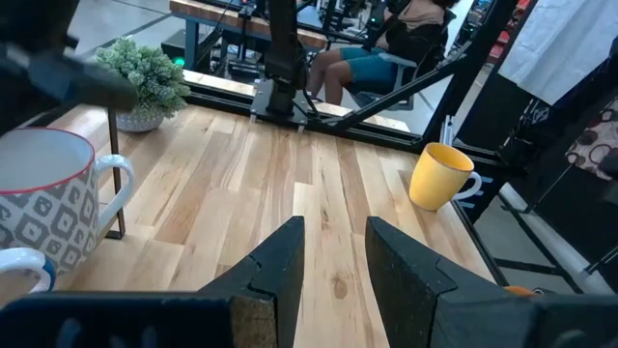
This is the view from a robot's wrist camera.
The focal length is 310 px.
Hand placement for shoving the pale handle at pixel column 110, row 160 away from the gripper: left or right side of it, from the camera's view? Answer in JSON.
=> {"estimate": "right"}
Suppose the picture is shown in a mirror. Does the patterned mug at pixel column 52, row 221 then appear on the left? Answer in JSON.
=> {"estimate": "no"}
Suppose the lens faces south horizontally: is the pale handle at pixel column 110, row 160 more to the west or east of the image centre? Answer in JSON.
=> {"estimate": "east"}
